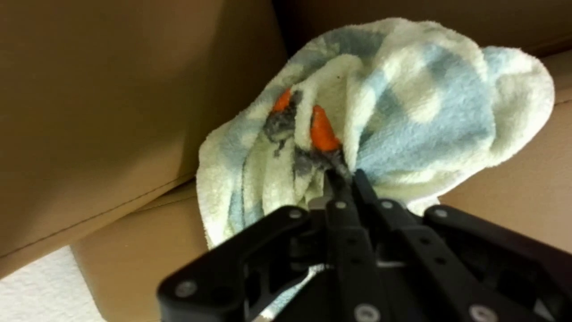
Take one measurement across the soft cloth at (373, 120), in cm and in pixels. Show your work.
Physical size ~ 17.9 cm
Edge pixels: (200, 149), (553, 91)
Size in pixels = sqrt((553 - 200)**2 + (149 - 91)**2) = 358 px
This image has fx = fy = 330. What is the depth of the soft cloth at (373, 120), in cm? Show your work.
Distance = focal length * physical size / size in pixels = 330 * 17.9 / 358 = 16.5 cm
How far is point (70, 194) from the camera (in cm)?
16.3
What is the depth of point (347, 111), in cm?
16.6
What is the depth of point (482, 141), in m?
0.151
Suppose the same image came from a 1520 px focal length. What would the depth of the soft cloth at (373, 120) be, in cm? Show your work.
Distance = focal length * physical size / size in pixels = 1520 * 17.9 / 358 = 76.0 cm
